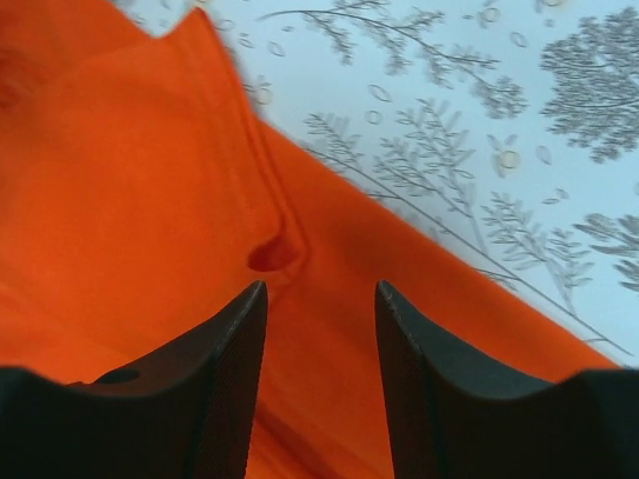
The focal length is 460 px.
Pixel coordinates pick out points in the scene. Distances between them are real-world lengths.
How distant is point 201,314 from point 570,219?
169 millimetres

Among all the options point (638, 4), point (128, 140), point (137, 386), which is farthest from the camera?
point (128, 140)

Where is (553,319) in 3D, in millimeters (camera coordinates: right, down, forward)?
(98, 33, 192)

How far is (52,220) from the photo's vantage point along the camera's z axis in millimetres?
231

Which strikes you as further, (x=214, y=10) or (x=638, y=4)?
(x=214, y=10)

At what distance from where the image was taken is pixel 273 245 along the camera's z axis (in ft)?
0.69

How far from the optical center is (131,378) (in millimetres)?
74

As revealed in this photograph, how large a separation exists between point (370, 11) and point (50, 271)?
20.2 centimetres

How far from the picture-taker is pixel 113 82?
9.01 inches

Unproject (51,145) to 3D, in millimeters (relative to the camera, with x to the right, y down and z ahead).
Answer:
(-136, -48, 233)

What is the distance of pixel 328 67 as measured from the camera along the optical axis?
0.21m

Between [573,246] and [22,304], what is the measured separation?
27.0 centimetres

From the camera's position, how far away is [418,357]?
8.6cm

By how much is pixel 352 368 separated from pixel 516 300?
7.5 cm

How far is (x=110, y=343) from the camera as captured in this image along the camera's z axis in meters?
0.23

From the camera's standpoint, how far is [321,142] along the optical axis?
215mm

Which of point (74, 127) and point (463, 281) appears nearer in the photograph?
point (463, 281)

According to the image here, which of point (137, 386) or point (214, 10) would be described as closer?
point (137, 386)

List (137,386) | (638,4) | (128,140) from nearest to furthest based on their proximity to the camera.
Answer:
(137,386) → (638,4) → (128,140)

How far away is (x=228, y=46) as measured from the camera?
0.742ft

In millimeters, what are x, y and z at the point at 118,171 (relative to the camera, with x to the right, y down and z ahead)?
(-99, -34, 228)

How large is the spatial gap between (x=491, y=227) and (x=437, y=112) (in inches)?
2.20
